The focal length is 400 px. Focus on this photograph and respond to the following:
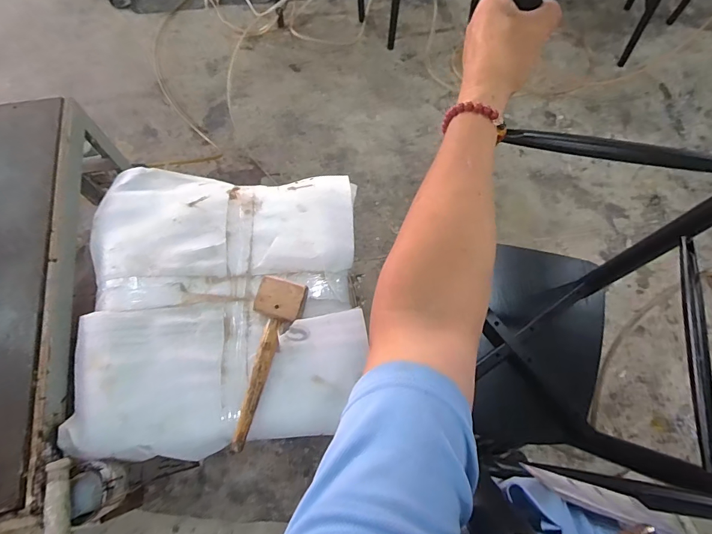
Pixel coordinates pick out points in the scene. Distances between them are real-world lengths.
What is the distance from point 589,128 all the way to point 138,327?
6.009 ft

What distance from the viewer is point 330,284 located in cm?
73.6

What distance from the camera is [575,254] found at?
153.3 cm

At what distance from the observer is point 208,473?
1154 millimetres

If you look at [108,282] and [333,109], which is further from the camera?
[333,109]

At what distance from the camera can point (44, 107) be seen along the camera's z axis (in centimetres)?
85.9

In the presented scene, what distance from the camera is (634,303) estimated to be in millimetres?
1452

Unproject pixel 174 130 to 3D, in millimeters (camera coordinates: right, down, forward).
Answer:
(-818, -615, 1801)

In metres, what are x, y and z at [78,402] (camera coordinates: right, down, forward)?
(-0.459, 0.224, 0.661)

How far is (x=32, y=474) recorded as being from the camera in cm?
57.0

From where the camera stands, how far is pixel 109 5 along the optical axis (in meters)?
2.089

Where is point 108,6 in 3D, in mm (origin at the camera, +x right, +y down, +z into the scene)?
(-1296, -1365, 2092)

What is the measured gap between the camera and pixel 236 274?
0.727 metres

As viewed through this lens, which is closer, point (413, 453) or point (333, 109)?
point (413, 453)

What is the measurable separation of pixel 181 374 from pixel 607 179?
1749 millimetres

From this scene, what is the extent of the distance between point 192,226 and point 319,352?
356 millimetres

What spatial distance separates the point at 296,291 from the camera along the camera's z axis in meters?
0.671

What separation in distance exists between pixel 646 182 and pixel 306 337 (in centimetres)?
167.9

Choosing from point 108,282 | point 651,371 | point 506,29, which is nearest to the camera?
point 506,29

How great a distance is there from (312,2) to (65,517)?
227.0cm

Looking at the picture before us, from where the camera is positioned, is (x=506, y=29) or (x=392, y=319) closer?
(x=392, y=319)

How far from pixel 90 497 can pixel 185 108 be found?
1577 mm

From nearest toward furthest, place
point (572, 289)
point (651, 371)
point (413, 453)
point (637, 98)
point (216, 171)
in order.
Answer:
point (413, 453) < point (572, 289) < point (651, 371) < point (216, 171) < point (637, 98)
